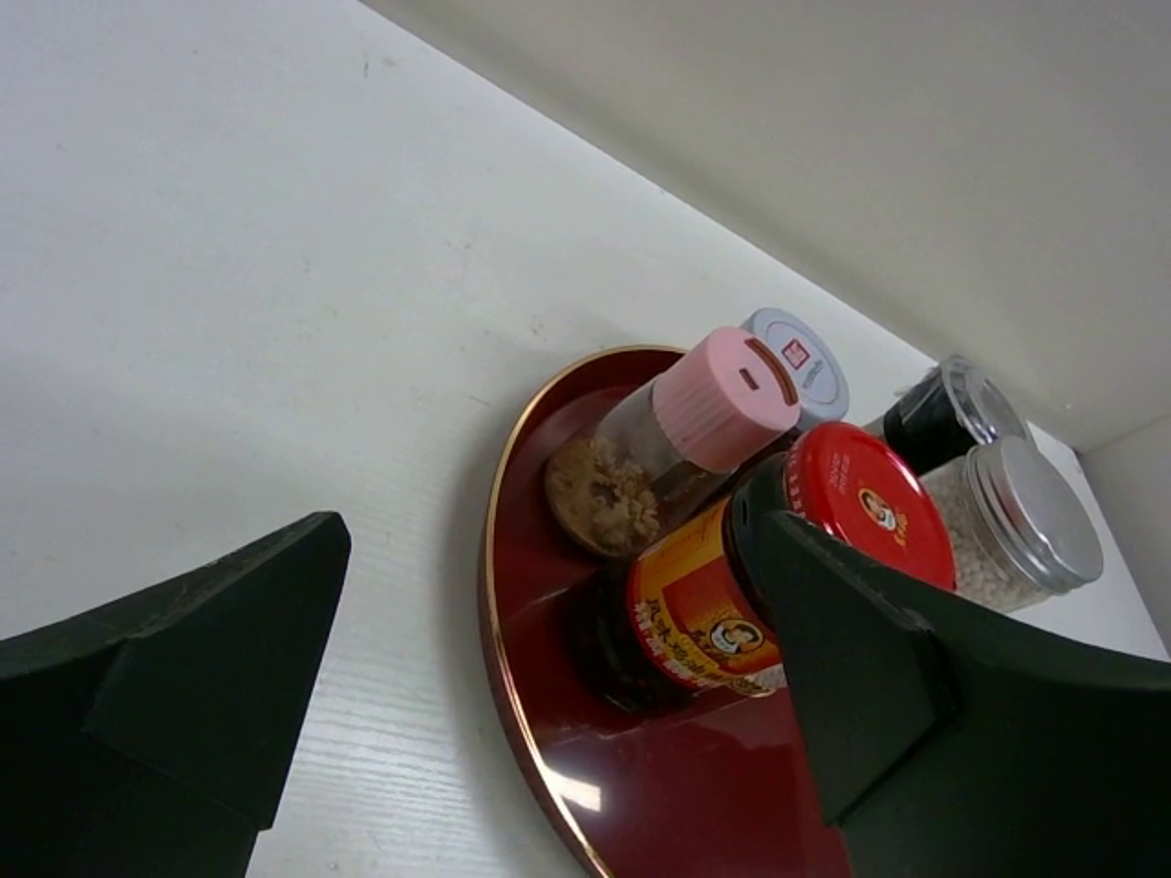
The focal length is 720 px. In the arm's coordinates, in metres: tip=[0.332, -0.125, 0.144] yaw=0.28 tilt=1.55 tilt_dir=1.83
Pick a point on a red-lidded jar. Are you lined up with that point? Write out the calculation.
Red-lidded jar: pixel (853, 516)
Going straight down, the gripper lands at: (339, 703)
Offset right in the image ≈ 0.094 m
Offset up in the image ≈ 0.030 m
Image right, in the arm's axes = (cos(yaw), sin(yaw)) = (cos(0.28), sin(0.28)) = (0.961, 0.276)
Image up, in the arm's axes = (-sin(yaw), cos(yaw)) = (-0.276, 0.961)
Move = offset right × image right + offset up × image up = 0.094 × (0.961, 0.276) + 0.030 × (-0.276, 0.961) = (0.082, 0.055) m
Target = tip + move = (0.332, -0.125) + (0.082, 0.055) = (0.414, -0.070) m
Length of the move = √(0.082² + 0.055²) = 0.099 m
Lined up (within 0.02 m)? 0.099 ≥ 0.02, so no
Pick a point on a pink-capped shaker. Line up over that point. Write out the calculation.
Pink-capped shaker: pixel (729, 394)
Going straight down, the gripper lands at: (339, 703)
Offset right in the image ≈ 0.081 m
Offset up in the image ≈ 0.090 m
Image right, in the arm's axes = (cos(yaw), sin(yaw)) = (cos(0.28), sin(0.28)) = (0.961, 0.276)
Image up, in the arm's axes = (-sin(yaw), cos(yaw)) = (-0.276, 0.961)
Move = offset right × image right + offset up × image up = 0.081 × (0.961, 0.276) + 0.090 × (-0.276, 0.961) = (0.053, 0.109) m
Target = tip + move = (0.332, -0.125) + (0.053, 0.109) = (0.385, -0.016) m
Length of the move = √(0.053² + 0.109²) = 0.121 m
Lined up before the move (within 0.02 m)? 0.121 ≥ 0.02, so no
